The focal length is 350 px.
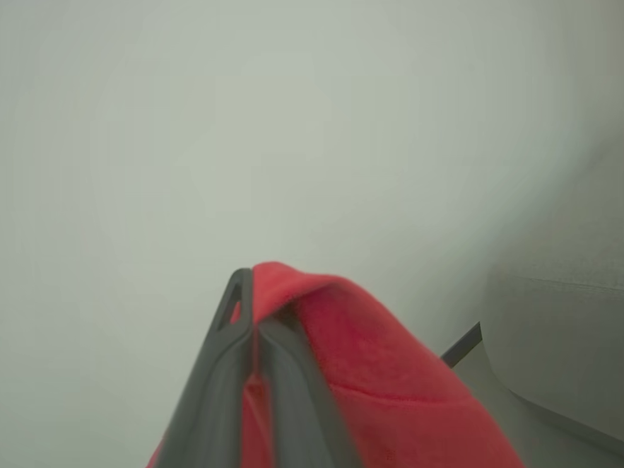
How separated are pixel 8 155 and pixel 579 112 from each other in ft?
4.420

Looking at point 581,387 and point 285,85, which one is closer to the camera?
point 581,387

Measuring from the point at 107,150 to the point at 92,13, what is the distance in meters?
0.193

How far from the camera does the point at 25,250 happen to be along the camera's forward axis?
41.2 cm

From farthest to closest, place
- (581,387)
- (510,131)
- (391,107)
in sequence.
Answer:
(510,131) → (391,107) → (581,387)

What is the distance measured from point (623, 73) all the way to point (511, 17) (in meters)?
0.606

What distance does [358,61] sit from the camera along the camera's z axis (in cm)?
66.0

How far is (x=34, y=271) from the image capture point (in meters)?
0.420

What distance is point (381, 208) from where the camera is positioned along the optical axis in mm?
723

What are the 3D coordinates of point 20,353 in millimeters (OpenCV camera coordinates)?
(-398, 167, 416)

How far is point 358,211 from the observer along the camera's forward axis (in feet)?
2.276

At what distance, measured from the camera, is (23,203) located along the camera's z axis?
16.02 inches

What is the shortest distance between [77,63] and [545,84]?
1069 mm

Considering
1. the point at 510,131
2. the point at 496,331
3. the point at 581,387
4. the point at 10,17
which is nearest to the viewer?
the point at 10,17

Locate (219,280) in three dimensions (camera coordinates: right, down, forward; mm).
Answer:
(-153, 77, 558)

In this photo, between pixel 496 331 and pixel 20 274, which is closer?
pixel 20 274

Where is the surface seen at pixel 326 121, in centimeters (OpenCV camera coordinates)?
(2.4, -20.4, 63.9)

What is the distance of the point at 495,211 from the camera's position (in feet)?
2.949

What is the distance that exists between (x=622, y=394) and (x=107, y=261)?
687 millimetres

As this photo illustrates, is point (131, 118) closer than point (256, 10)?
Yes

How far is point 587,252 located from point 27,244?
29.08 inches

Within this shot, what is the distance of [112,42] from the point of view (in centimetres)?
44.8

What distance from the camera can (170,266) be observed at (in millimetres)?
516
